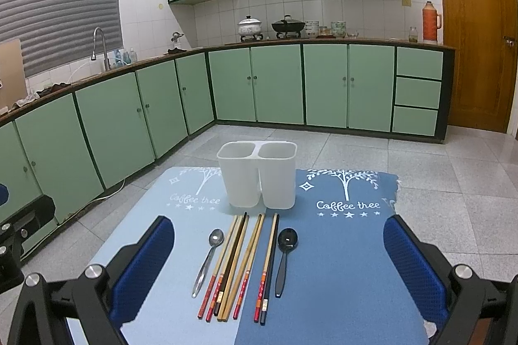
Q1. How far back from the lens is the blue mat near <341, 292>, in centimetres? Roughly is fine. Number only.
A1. 33

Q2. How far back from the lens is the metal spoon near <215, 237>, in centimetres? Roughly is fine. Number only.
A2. 44

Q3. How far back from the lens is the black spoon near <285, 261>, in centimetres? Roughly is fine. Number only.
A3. 39

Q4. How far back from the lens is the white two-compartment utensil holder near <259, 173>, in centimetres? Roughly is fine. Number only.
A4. 49

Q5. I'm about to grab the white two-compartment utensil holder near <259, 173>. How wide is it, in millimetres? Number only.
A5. 147

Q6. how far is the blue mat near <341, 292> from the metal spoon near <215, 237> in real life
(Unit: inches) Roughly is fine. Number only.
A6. 10

